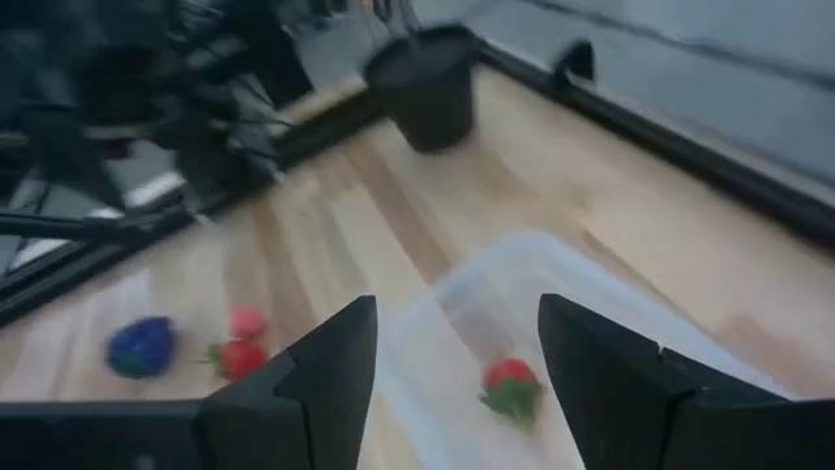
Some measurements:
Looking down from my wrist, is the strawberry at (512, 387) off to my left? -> no
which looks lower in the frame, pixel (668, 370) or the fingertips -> pixel (668, 370)
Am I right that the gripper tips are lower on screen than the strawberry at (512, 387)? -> no
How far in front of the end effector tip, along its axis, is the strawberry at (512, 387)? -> 10.0 centimetres
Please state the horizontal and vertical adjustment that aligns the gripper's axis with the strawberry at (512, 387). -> right: 4.2 centimetres, down: 10.8 centimetres
